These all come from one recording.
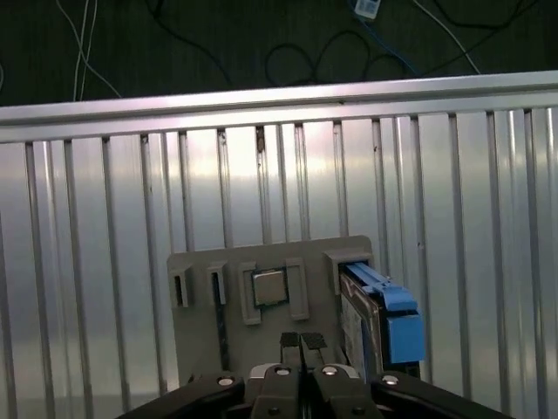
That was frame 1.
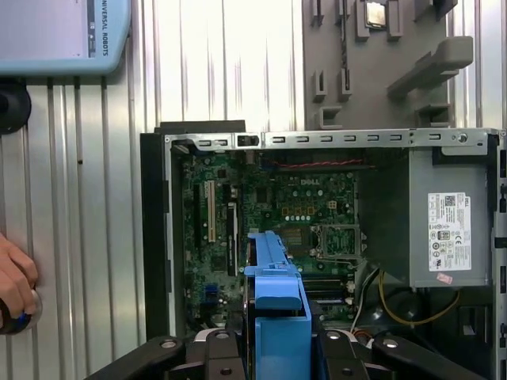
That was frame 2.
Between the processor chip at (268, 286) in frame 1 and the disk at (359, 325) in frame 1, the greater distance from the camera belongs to the processor chip.
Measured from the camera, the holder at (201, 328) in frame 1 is 35.0 cm away.
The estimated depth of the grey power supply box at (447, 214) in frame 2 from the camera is 30.8 cm.
